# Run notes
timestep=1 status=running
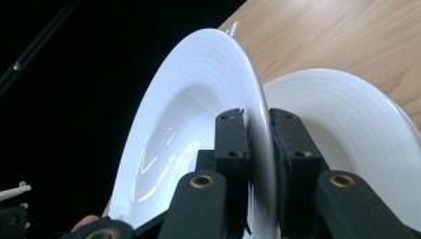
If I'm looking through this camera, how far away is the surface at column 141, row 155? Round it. 24 cm
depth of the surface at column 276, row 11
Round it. 41 cm
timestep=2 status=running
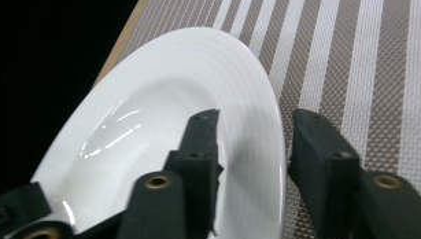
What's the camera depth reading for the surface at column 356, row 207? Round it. 7 cm
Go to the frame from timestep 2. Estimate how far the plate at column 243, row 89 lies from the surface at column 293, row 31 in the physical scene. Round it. 8 cm
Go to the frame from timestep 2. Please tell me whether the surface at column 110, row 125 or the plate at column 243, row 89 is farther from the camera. the surface at column 110, row 125
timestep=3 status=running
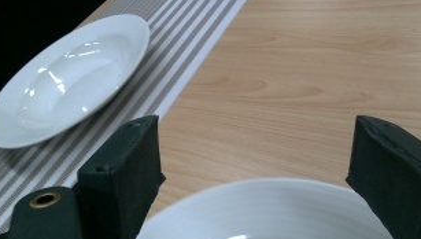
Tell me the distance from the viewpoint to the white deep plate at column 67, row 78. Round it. 40 cm
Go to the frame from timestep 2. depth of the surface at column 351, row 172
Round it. 7 cm
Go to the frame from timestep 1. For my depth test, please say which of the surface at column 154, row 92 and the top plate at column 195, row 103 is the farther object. the surface at column 154, row 92
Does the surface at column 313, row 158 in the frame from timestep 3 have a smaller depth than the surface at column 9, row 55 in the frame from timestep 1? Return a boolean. true
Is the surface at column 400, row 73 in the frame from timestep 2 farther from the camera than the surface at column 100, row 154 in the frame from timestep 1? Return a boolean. false
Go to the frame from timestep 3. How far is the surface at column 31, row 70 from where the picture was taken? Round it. 40 cm
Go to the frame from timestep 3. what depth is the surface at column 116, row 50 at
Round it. 38 cm
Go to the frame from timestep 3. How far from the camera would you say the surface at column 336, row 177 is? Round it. 18 cm
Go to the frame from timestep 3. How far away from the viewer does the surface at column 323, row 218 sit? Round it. 13 cm
